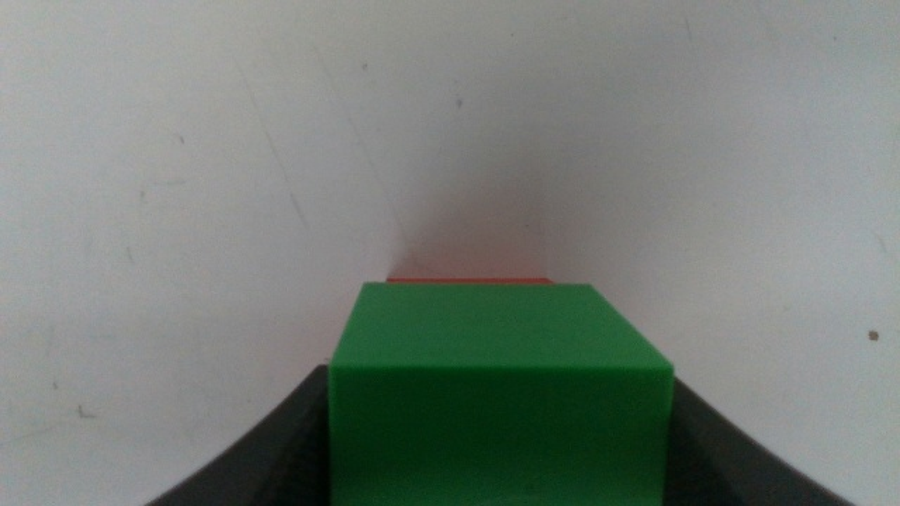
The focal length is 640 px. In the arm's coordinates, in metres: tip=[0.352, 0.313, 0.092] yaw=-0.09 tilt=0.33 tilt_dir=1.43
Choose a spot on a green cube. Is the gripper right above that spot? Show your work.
Green cube: pixel (501, 381)
Spot straight below the gripper: (485, 421)
Gap right in the picture ≈ 0.001 m
Gap up in the picture ≈ 0.011 m
Picture right, in the arm's axes = (cos(yaw), sin(yaw)) = (cos(-0.09), sin(-0.09)) = (0.996, -0.090)
Picture up, in the arm's axes = (-sin(yaw), cos(yaw)) = (0.090, 0.996)
Move = gap right * picture right + gap up * picture up = 0.001 * (0.996, -0.090) + 0.011 * (0.090, 0.996) = (0.002, 0.011) m
Target = tip + move = (0.352, 0.313) + (0.002, 0.011) = (0.354, 0.324) m
Length of the move = sqrt(0.002^2 + 0.011^2) = 0.011 m
Lined up (within 0.02 m)? 0.011 < 0.02, so yes
